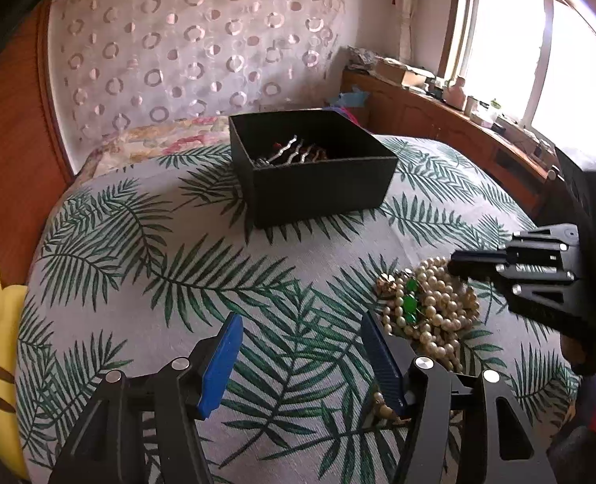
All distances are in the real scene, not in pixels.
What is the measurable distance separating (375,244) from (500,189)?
32.6 cm

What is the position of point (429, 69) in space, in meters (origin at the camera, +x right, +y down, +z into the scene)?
(1.044, -1.419, 1.384)

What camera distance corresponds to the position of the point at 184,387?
61 mm

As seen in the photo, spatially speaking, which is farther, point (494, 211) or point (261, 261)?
point (494, 211)

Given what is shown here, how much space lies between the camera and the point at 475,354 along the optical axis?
12.9 cm

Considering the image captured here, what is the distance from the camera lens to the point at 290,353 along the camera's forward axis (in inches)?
5.10

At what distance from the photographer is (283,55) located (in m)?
1.524

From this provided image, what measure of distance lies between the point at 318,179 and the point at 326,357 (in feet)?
0.403

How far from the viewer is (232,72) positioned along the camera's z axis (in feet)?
4.946

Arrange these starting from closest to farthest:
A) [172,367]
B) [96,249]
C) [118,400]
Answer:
[118,400] < [172,367] < [96,249]

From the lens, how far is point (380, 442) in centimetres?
9.3

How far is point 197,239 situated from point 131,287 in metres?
0.066

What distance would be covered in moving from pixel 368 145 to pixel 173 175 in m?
0.214

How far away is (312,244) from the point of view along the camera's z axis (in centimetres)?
18.8

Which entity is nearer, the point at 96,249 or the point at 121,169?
the point at 96,249

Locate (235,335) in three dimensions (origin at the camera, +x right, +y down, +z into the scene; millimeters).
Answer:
(-29, 42, 103)

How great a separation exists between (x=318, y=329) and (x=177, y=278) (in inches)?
4.04

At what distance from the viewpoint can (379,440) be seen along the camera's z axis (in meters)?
0.094

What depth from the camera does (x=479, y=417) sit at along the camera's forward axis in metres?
0.042

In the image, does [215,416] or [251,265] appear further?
[251,265]

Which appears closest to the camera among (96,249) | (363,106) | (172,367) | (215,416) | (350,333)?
(172,367)

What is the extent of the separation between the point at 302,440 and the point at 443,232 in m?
0.218

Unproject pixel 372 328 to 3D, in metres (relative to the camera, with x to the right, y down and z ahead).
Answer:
(0.032, 0.037, 0.098)
